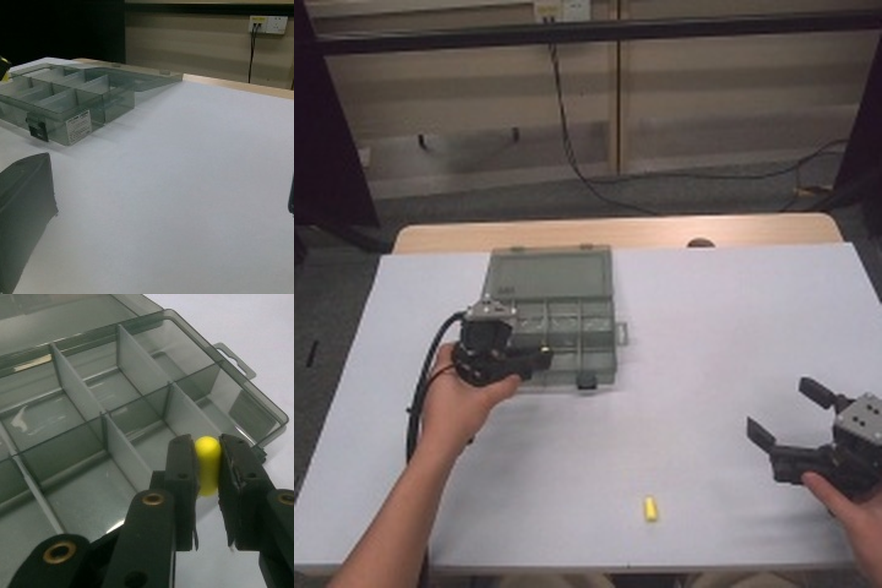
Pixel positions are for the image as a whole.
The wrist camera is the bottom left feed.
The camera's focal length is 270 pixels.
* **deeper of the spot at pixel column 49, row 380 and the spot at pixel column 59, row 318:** The spot at pixel column 59, row 318.
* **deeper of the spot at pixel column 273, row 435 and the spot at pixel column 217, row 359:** The spot at pixel column 217, row 359.
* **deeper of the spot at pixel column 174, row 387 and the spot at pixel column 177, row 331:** The spot at pixel column 177, row 331.
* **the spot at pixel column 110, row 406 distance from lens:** 8.1 inches.
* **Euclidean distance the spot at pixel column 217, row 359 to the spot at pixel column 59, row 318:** 6.0 inches.
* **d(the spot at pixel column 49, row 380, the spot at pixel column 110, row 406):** 1.9 inches.
